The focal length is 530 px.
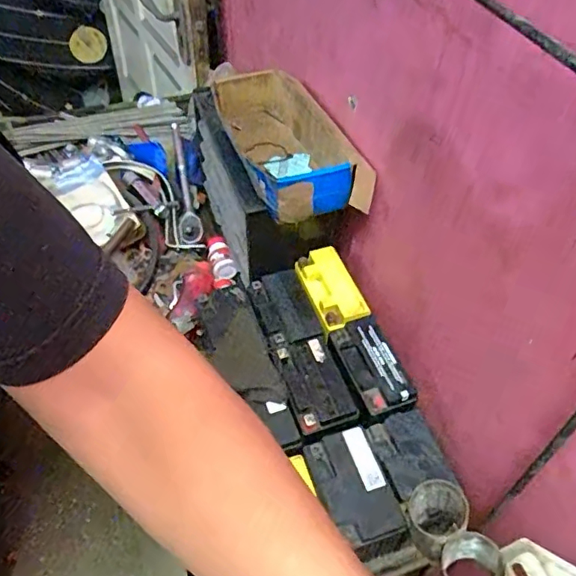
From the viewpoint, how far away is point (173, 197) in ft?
2.852

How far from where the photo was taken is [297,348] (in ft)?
2.103

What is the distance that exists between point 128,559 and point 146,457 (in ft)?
1.271

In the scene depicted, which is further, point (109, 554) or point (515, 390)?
point (109, 554)

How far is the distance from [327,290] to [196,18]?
729mm

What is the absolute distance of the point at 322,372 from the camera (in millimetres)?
620

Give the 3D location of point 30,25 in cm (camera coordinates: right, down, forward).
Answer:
(-90.6, -92.2, 186.8)

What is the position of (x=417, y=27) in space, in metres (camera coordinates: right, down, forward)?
(0.124, -0.248, 0.506)

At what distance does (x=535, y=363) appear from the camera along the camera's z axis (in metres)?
0.432

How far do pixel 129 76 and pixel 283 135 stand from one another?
3.884 feet

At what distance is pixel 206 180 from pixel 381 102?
1.173 feet

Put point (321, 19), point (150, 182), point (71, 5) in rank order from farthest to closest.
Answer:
point (71, 5) → point (150, 182) → point (321, 19)

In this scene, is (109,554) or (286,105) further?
(286,105)

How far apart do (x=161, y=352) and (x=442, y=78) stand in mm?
374

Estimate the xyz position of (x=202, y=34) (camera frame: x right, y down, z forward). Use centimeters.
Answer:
(-18.1, -53.8, 112.5)

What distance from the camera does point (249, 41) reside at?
0.962 m

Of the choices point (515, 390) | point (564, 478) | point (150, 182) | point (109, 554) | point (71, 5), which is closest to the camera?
point (564, 478)

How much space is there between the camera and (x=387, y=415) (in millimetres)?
574

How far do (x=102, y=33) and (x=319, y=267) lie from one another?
158.9cm

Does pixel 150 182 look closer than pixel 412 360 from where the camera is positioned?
No

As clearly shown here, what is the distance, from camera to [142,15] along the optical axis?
134.4 cm

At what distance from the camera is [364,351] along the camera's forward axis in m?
0.613

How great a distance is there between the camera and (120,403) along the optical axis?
27.5cm
